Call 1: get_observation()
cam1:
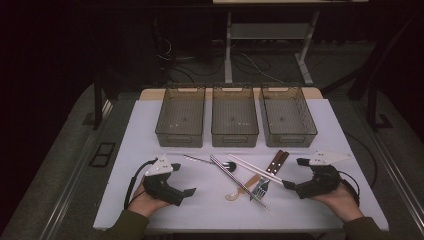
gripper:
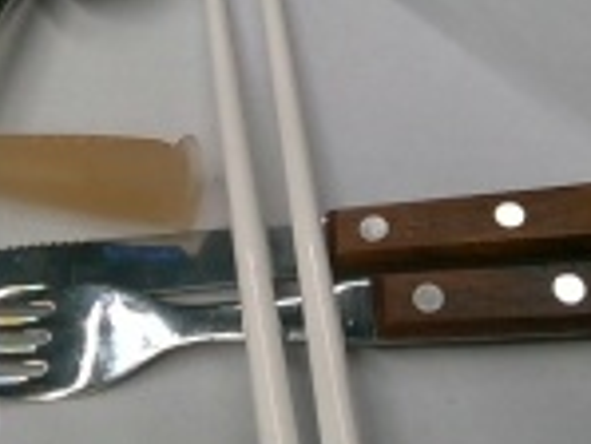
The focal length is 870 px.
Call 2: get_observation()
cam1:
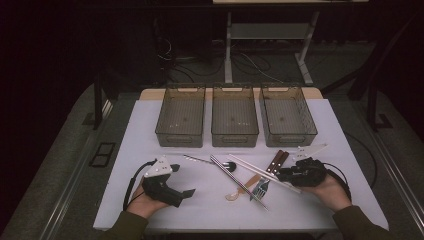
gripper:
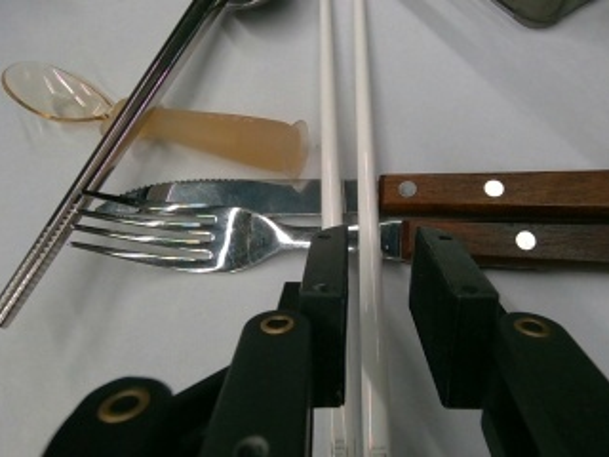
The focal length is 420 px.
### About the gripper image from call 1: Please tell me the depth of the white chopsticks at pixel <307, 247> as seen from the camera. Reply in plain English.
Roughly 17.9 centimeters from the viewpoint.

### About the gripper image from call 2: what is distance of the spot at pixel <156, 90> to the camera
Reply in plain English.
Roughly 16.3 centimeters.

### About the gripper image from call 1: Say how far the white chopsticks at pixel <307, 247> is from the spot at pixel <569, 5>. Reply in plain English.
I'd say 10.2 centimeters.

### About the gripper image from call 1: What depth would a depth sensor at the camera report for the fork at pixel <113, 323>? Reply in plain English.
Around 17.4 centimeters.

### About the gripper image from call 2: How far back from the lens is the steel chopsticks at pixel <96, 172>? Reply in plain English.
Looks like 14.4 centimeters.

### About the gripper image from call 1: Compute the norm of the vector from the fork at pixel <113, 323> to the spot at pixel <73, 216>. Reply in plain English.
It comes to 3.3 centimeters.

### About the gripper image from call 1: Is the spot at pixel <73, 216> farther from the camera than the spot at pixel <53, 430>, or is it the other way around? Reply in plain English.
The spot at pixel <73, 216>, I'd say.

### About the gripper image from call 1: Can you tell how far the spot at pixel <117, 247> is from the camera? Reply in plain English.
Looks like 18.4 centimeters.

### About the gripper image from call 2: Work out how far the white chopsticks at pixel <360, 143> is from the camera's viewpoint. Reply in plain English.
15.0 centimeters from the camera.

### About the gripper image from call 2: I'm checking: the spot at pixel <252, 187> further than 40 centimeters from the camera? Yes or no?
no

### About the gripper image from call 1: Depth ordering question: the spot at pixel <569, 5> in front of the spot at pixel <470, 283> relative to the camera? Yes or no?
no

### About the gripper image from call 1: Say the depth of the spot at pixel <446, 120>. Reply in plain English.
That's 20.3 centimeters.

